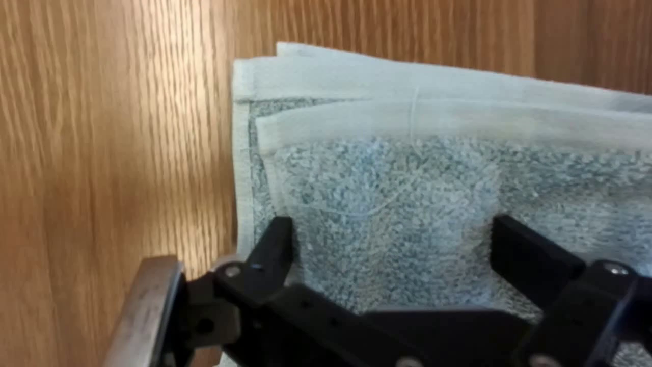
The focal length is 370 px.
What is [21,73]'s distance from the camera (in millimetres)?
146

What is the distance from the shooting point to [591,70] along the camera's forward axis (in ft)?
0.505

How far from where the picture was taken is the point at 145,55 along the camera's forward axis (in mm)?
147

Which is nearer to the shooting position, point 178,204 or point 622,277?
point 622,277

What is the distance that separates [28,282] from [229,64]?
4.97 inches

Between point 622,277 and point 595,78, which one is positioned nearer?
point 622,277

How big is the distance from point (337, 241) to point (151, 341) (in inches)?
3.17

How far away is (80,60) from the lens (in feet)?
0.479

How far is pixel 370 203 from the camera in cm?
14.7

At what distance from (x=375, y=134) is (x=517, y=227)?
6.2cm

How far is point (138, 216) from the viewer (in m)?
0.157

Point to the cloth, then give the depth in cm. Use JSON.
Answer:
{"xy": [382, 168], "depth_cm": 14.5}

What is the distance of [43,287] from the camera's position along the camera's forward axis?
0.526 ft

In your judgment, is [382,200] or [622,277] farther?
[382,200]

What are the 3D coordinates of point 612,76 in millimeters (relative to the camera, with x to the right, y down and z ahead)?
(117, -45, 155)

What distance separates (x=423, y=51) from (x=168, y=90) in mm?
103

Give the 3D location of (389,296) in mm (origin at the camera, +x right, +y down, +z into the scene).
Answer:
(25, 46, 156)

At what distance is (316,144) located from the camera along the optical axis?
145mm
